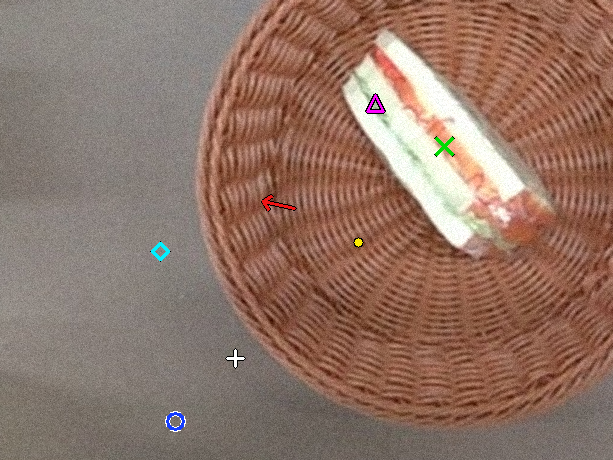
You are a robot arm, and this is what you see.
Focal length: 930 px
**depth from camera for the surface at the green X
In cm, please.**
48.4

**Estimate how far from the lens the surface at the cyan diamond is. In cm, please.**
63.0

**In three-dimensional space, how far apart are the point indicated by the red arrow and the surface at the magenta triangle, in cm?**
10.3

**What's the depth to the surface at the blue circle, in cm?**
64.7

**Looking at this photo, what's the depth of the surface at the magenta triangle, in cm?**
53.1

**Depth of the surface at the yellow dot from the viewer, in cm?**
59.1

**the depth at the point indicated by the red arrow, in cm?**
59.0

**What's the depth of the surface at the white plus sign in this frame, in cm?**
63.3

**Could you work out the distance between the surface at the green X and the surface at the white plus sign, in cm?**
23.2

